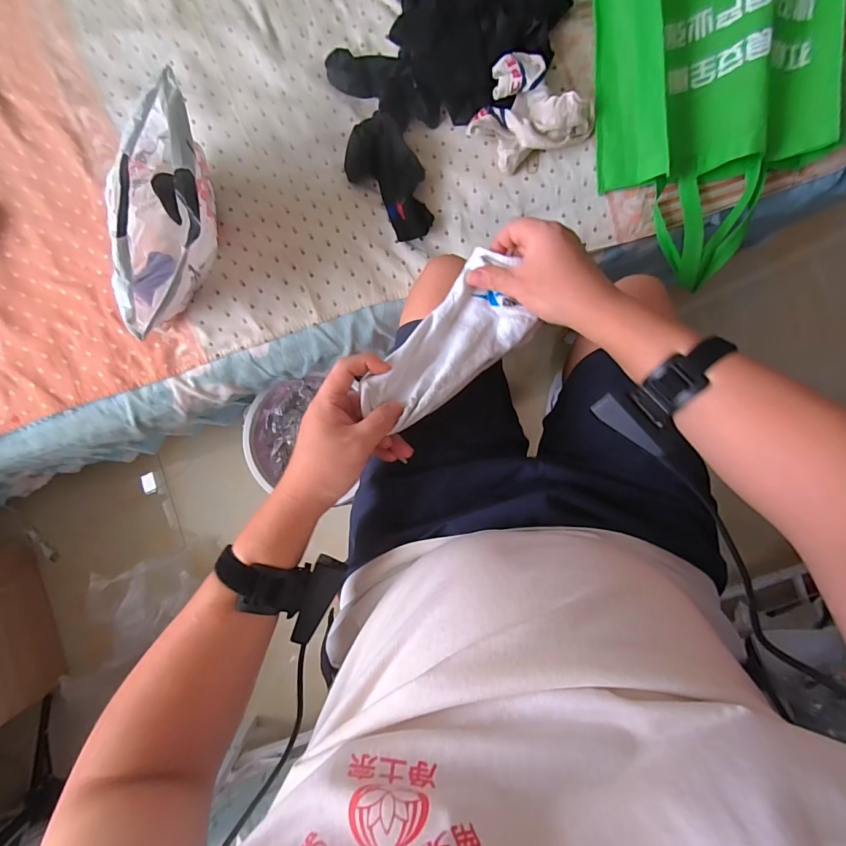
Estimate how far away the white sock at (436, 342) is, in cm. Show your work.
Endpoints: (509, 256), (366, 416)
Actual size ≈ 20.5 cm
Apparent size = sqrt((509 - 366)^2 + (416 - 256)^2) = 215 px
Focal length ≈ 410 px
Distance = focal length * actual size / apparent size = 410 * 20.5 / 215 = 39.1 cm
